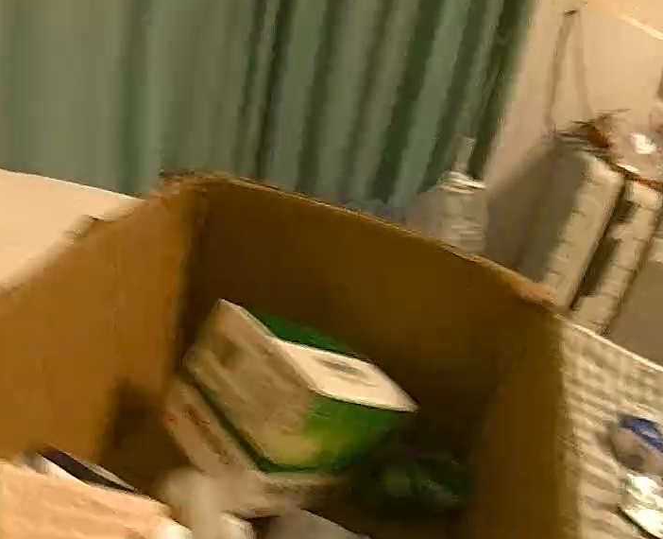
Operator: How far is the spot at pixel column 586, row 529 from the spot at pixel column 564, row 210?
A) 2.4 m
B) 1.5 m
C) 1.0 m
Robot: B
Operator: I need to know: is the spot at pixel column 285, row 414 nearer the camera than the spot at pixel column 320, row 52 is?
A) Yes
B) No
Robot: A
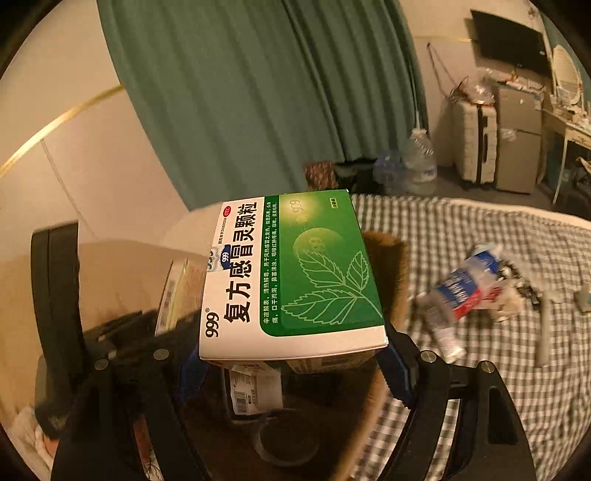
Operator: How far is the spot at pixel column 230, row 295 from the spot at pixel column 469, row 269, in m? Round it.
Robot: 0.3 m
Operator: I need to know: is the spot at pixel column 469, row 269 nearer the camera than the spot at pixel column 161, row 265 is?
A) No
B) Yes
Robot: B
